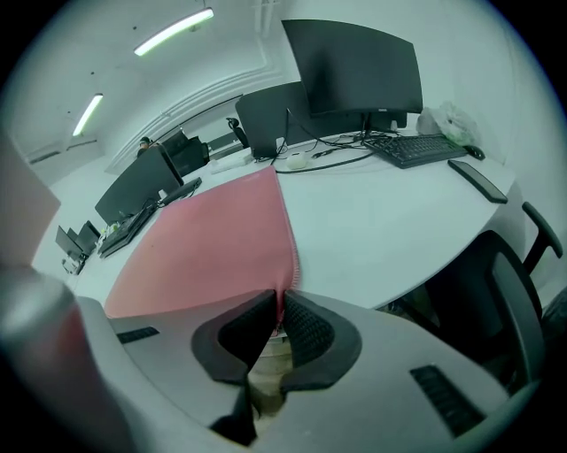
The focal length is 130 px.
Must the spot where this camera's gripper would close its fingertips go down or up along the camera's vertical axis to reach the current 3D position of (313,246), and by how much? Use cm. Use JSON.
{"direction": "up", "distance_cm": 2.6}

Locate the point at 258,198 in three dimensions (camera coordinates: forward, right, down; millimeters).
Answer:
(267, -49, -53)

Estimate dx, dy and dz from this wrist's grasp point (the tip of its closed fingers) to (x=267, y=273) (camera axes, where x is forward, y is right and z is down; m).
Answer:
(0.040, -0.011, 0.004)

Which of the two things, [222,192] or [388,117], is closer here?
[222,192]

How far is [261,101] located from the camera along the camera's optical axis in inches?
14.98

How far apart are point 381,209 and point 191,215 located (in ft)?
1.293

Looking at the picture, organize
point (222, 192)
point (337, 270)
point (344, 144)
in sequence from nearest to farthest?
point (337, 270)
point (222, 192)
point (344, 144)

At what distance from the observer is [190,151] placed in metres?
0.986

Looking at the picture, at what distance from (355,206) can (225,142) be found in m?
3.521

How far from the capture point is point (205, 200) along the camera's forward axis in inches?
13.38

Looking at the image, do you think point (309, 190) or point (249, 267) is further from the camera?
point (309, 190)

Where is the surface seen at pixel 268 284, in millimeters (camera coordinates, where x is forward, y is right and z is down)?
(141, -15, 67)

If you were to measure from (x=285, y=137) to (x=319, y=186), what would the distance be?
1.208ft

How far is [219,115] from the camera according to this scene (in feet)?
8.152

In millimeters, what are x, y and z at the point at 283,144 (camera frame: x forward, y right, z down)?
(482, 3, -315)

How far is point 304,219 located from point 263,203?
0.093 m

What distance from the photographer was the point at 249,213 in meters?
0.238

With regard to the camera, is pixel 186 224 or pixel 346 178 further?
pixel 186 224

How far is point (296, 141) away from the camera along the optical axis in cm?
49.6

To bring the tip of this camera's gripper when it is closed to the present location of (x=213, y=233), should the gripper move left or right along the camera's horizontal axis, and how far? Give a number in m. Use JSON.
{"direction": "left", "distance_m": 0.119}

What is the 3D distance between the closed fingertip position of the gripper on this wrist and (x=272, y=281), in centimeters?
3.6

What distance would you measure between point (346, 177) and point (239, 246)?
0.232m

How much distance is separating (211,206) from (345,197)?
29.1 cm

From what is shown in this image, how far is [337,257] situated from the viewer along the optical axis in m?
0.139

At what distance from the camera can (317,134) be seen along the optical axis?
0.488m

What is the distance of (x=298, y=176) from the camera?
29.2cm

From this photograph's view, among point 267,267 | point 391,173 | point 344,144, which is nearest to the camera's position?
point 267,267
